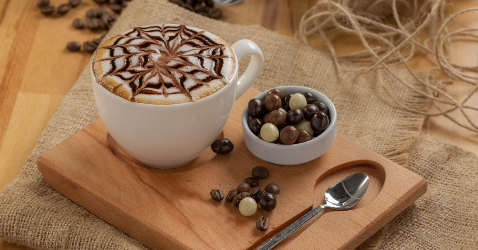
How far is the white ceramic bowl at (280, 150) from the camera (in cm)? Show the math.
Edges: (241, 124), (336, 124)
Physical size ≈ 7.0 cm
Size in pixels = 336 − 241 = 95 px
Focal length ≈ 1170 px
Distance = focal length × physical size ÷ size in pixels = 1170 × 7.0 ÷ 95 = 86.2 cm
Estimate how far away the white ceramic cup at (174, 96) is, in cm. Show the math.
Edges: (91, 67), (262, 67)
Physical size ≈ 11.9 cm
Size in pixels = 262 − 91 = 171 px
Distance = focal length × physical size ÷ size in pixels = 1170 × 11.9 ÷ 171 = 81.4 cm
